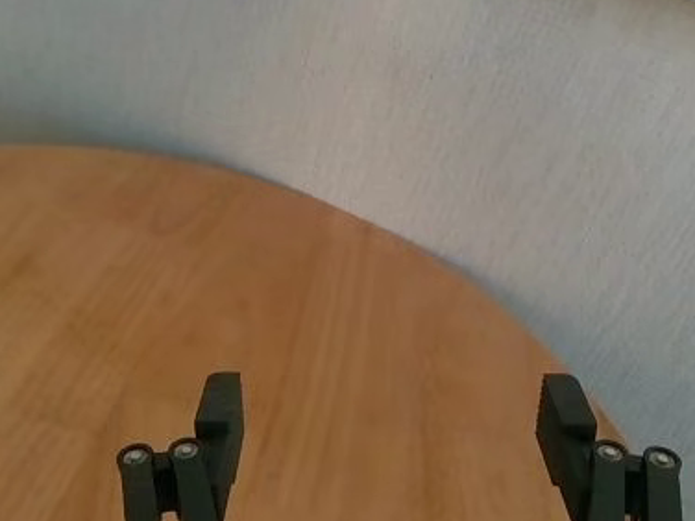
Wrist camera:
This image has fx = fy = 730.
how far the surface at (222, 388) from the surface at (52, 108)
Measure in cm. ~56.0 centimetres
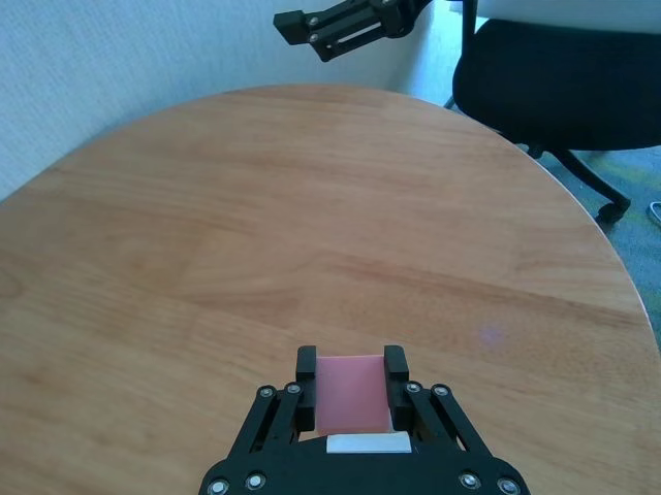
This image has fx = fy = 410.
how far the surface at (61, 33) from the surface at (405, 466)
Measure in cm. ~51.1 centimetres
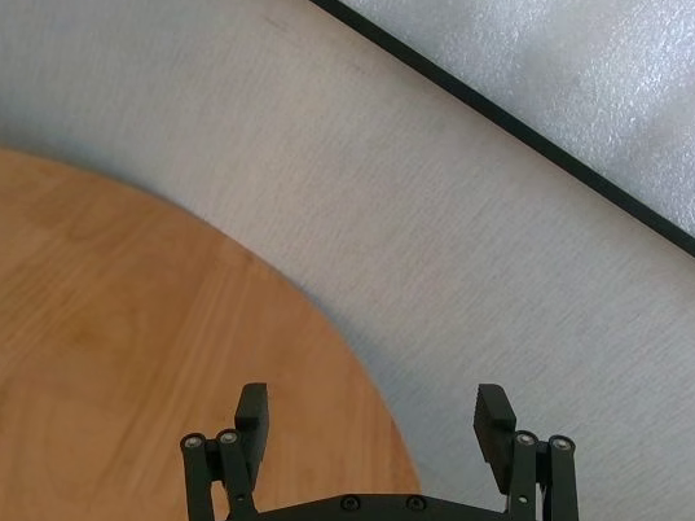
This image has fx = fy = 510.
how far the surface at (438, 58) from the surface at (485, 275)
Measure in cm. ~19.4 centimetres
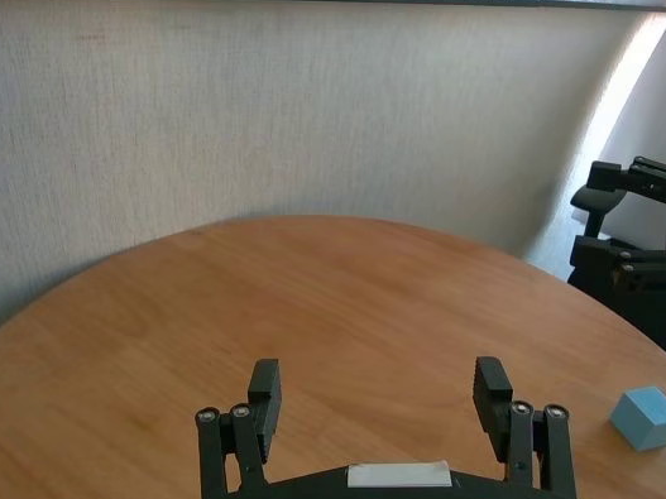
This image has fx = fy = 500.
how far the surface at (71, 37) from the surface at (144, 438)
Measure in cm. ~31.0 centimetres
